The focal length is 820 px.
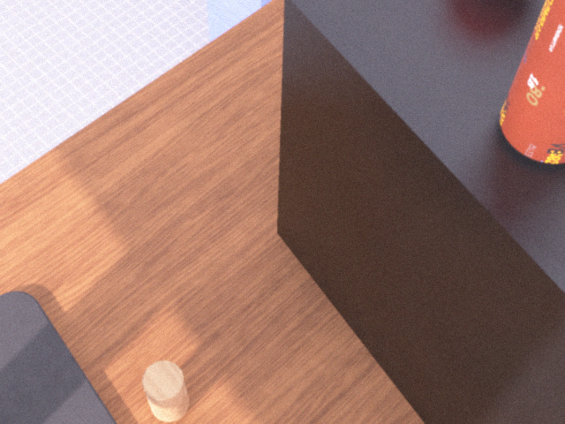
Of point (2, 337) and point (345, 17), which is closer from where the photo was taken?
point (345, 17)

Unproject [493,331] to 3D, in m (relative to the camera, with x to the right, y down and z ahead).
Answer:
(0.130, 0.073, 0.502)

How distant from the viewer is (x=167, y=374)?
648mm

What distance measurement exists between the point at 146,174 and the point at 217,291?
0.149m

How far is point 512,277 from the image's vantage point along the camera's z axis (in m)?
0.451

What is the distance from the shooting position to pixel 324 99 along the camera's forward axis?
54.6 centimetres

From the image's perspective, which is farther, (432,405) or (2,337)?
(2,337)

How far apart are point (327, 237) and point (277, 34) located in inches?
12.99

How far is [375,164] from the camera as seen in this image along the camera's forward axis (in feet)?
1.733

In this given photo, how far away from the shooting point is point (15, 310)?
72.4 cm

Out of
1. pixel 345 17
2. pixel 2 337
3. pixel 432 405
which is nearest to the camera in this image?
pixel 345 17

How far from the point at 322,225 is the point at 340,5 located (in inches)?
8.18

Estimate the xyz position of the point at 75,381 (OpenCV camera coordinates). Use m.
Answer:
(-0.175, 0.143, 0.692)

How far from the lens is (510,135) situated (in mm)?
453

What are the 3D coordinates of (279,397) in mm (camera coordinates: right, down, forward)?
(-3, 159, 702)

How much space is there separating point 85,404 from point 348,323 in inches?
9.36

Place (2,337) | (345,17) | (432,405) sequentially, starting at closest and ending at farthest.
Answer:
(345,17) → (432,405) → (2,337)

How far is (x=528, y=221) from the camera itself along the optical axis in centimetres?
43.7

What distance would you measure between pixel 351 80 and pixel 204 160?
349 millimetres

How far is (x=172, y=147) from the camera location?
83.3cm

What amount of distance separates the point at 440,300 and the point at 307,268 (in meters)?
0.226

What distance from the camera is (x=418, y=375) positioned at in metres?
0.650

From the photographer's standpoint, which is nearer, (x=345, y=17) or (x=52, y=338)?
(x=345, y=17)
